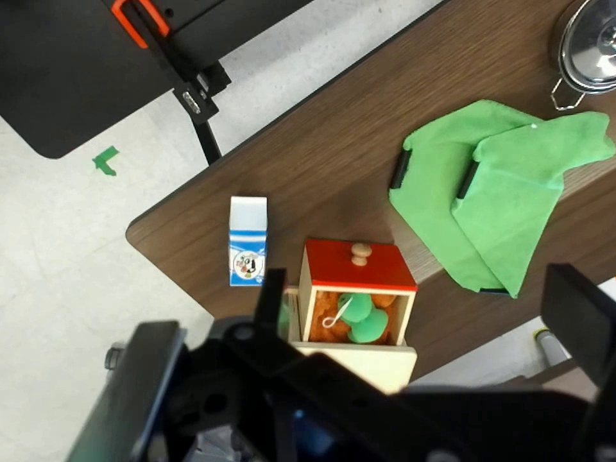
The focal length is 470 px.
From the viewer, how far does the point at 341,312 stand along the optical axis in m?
0.570

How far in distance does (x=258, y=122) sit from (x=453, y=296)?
0.820 m

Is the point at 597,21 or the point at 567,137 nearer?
the point at 597,21

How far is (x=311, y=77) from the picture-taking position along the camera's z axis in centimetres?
122.3

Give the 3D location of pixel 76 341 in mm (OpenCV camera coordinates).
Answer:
(-759, 365, 1605)

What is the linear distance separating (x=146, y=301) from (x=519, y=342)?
4.150 feet

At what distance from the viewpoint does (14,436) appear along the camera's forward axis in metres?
1.822

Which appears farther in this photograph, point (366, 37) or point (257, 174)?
point (366, 37)

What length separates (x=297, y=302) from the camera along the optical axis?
0.609 metres

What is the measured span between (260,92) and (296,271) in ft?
2.521

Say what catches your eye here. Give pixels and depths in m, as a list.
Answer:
- round wooden knob (360, 253): 0.552 m

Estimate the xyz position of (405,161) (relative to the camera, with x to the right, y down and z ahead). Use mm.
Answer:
(109, -77, 517)

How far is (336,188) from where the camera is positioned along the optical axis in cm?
53.8

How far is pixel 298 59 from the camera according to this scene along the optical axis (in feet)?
3.930

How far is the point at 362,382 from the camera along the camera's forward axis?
0.089 metres

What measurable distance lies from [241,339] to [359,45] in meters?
1.194

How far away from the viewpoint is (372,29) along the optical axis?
1171mm

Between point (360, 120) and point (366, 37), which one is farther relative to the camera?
point (366, 37)
